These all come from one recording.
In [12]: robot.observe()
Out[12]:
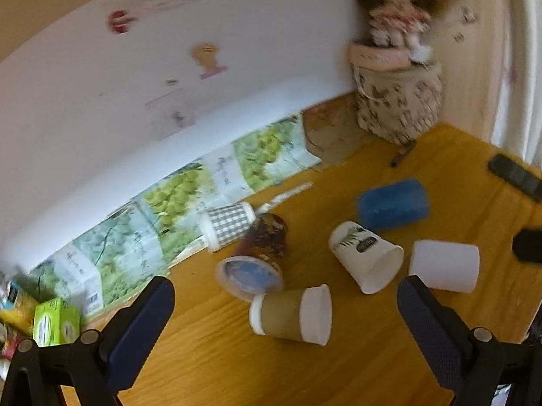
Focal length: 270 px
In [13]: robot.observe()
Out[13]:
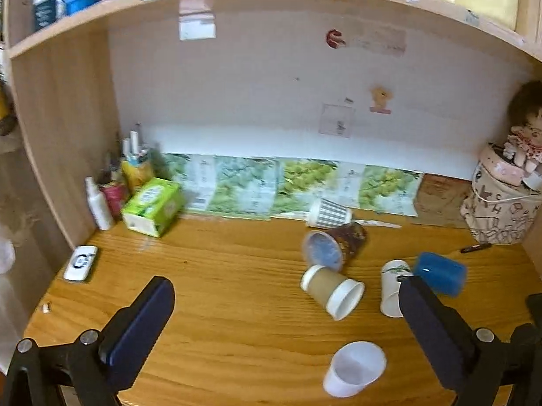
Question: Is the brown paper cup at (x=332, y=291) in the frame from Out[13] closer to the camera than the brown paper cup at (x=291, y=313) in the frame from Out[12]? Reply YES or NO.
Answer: NO

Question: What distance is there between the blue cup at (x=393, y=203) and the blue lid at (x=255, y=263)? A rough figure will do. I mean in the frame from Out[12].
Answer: 0.21 metres

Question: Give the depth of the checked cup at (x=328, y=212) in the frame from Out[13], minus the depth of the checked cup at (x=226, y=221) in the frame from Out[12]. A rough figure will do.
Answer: 0.14 metres

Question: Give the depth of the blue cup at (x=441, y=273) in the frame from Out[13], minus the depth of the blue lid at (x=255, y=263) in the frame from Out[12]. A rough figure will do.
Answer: 0.11 metres

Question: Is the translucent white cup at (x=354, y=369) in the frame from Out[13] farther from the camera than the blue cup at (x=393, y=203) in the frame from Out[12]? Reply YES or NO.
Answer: NO

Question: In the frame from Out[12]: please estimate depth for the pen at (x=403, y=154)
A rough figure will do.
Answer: 0.51 metres

